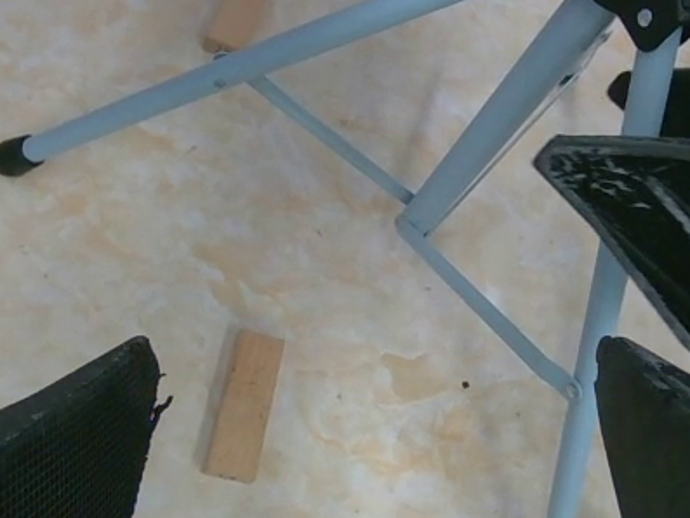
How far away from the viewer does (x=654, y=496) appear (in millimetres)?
116

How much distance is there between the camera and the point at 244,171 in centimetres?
45.4

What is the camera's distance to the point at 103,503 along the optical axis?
12.0cm

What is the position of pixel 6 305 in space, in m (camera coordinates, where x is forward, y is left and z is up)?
(0.383, 0.170, -0.023)

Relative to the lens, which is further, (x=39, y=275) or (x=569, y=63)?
(x=39, y=275)

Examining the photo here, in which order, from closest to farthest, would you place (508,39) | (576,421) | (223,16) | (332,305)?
1. (576,421)
2. (332,305)
3. (223,16)
4. (508,39)

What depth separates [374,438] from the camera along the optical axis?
0.410 metres

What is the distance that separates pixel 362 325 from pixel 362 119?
144mm

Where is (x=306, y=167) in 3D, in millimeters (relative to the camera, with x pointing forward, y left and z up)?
(466, 23, 56)

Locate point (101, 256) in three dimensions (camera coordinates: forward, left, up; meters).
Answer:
(0.408, 0.130, 0.001)

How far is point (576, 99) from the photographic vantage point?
0.561 meters

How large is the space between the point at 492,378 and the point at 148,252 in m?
0.212

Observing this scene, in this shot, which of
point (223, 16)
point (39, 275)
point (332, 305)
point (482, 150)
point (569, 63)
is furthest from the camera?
point (223, 16)

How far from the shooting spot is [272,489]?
1.259 feet

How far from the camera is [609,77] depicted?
58.2cm

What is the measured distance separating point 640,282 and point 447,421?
0.220 meters

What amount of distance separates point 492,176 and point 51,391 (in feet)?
1.396

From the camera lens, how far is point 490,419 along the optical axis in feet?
1.424

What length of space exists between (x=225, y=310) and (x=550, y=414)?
202mm

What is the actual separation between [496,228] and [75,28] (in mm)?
290

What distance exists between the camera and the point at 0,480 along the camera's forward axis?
88 millimetres

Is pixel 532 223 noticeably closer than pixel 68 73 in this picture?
No

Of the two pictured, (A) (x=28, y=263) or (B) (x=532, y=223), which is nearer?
(A) (x=28, y=263)
